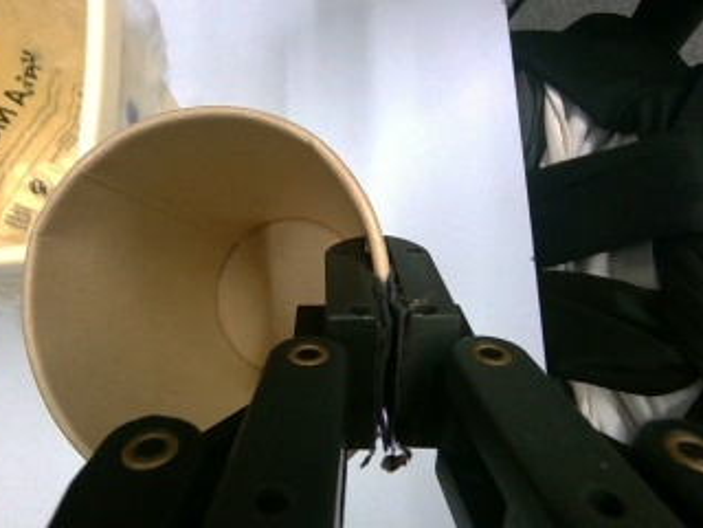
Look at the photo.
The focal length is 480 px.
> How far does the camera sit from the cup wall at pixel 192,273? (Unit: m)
0.184 m
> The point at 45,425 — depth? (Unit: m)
0.319 m
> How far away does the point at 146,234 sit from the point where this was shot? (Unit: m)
0.159 m
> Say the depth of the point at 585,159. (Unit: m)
0.343 m
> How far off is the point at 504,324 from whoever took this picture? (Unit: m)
0.328 m
